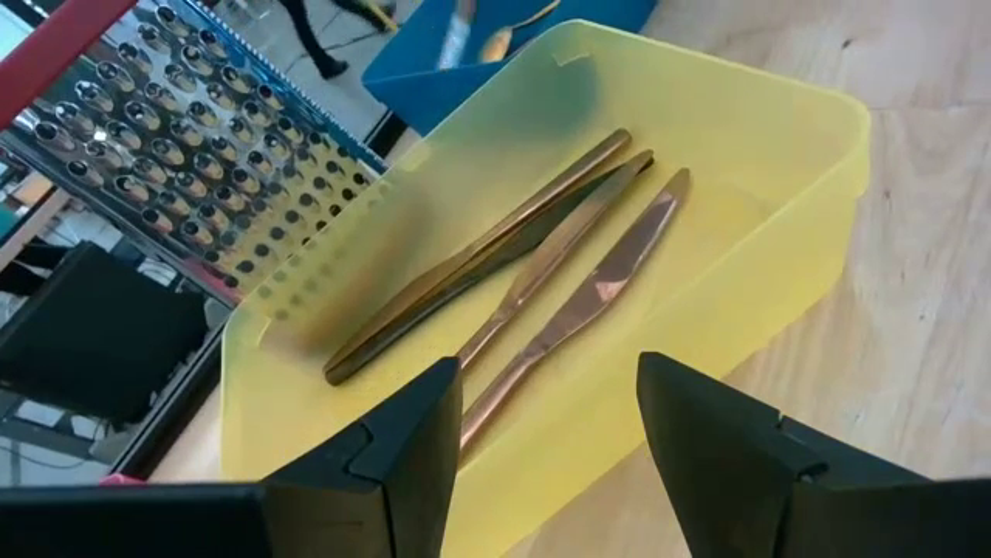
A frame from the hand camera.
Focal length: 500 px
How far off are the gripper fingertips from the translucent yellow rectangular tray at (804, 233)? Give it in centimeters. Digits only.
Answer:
9.4
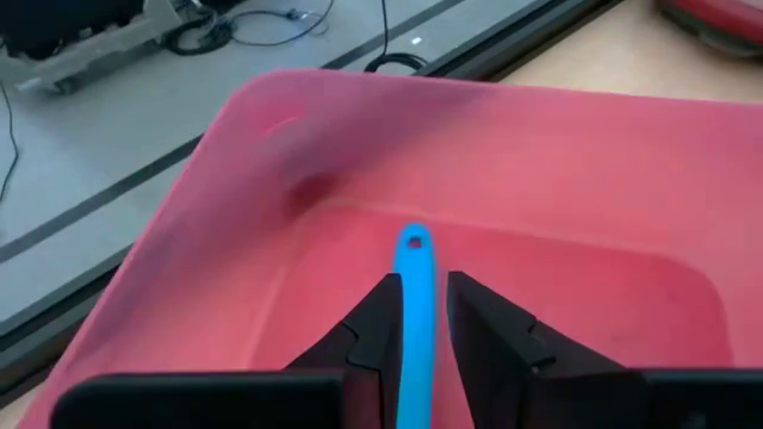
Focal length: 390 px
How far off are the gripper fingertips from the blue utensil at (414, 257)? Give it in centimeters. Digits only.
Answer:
4.1
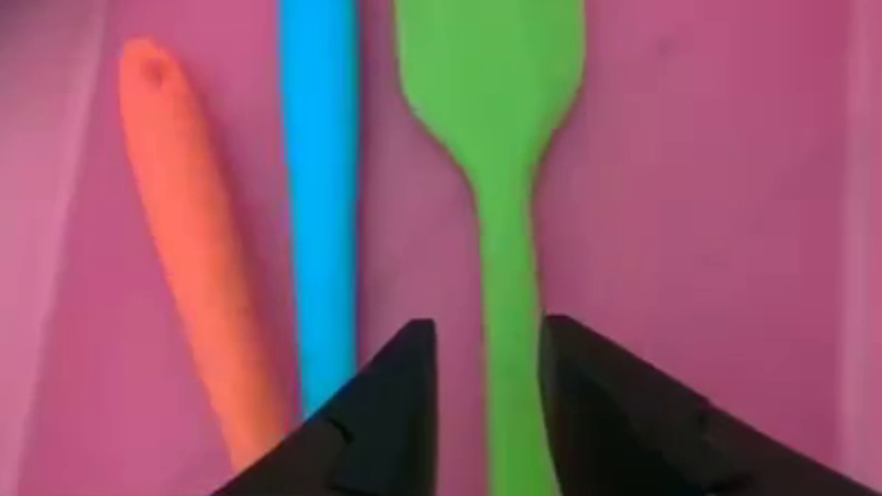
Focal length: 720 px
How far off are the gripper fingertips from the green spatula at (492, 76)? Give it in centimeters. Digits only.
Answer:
6.1
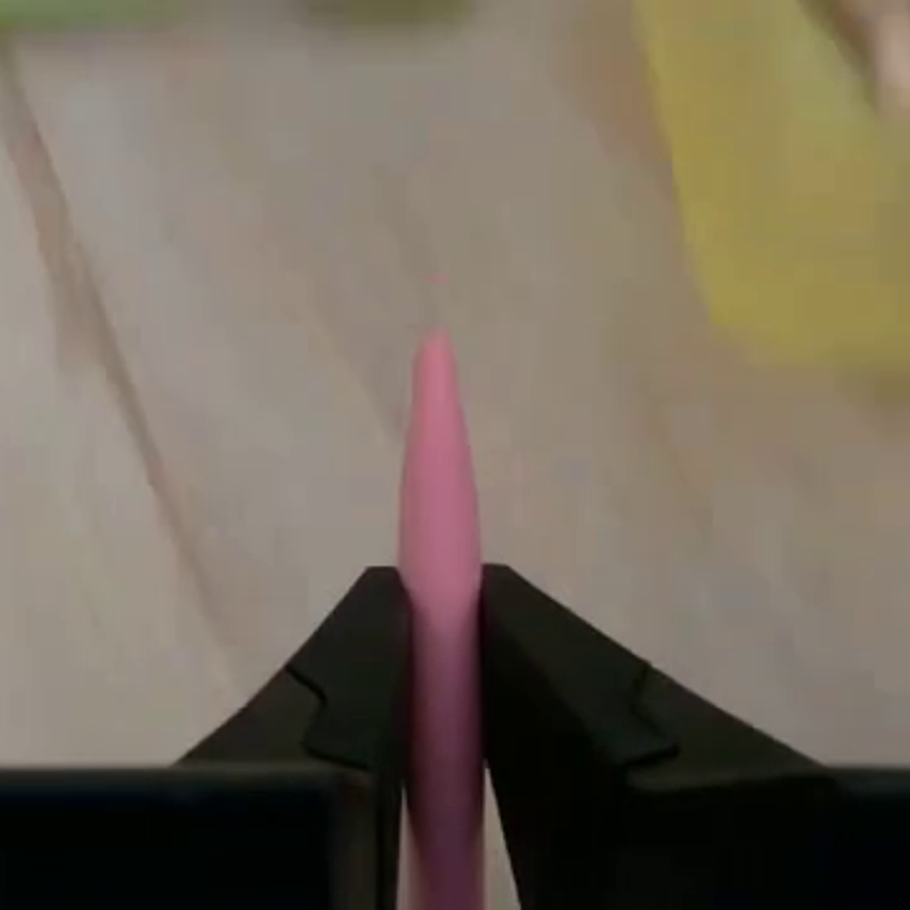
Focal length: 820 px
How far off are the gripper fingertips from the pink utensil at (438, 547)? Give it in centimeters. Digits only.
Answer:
1.1
